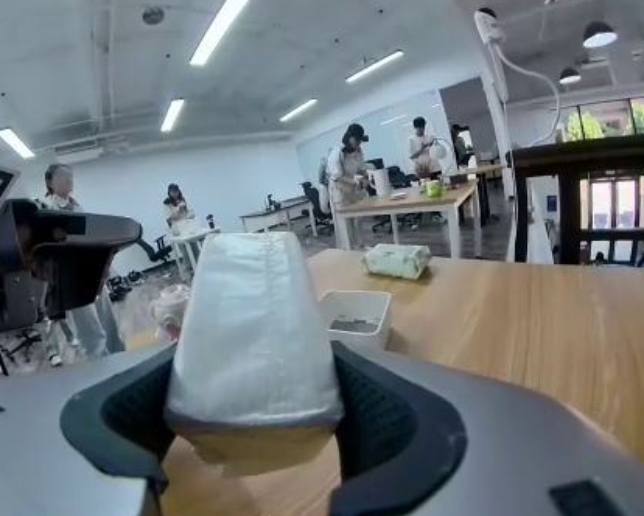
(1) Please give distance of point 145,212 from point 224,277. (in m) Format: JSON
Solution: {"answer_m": 5.57}
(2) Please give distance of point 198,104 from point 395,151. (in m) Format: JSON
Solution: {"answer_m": 4.67}
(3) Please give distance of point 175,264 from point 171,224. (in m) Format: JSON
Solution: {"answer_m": 1.75}
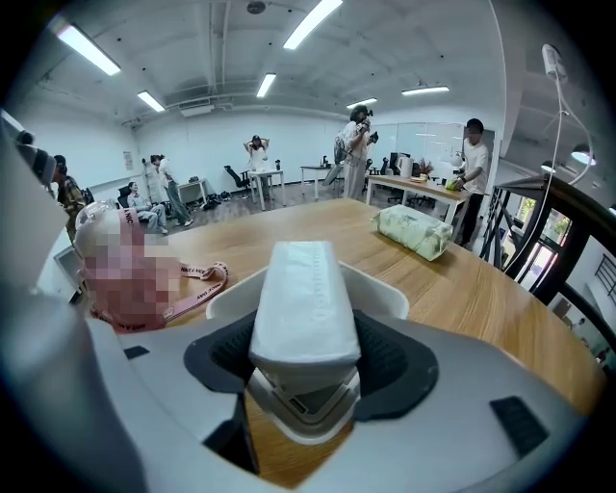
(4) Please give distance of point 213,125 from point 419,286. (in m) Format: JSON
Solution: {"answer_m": 5.82}
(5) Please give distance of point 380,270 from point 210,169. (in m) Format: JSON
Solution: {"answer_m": 5.51}
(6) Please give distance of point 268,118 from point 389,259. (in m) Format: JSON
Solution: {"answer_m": 5.63}
